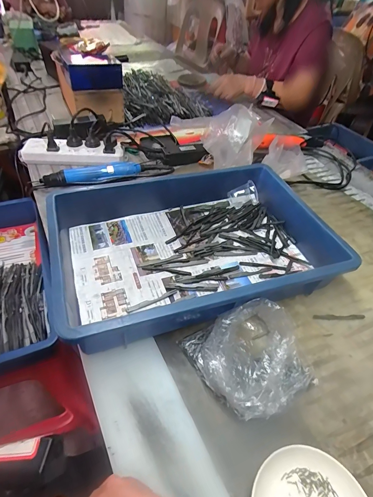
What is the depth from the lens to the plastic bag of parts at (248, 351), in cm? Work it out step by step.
Edges: (221, 315), (282, 411)
Real size across the line of sight: about 14.6 cm
Size in the image = sqrt((282 - 221)^2 + (411 - 315)^2) = 114 px
Focal length: about 280 px
Depth = focal length * real size / size in the image = 280 * 14.6 / 114 = 35.9 cm
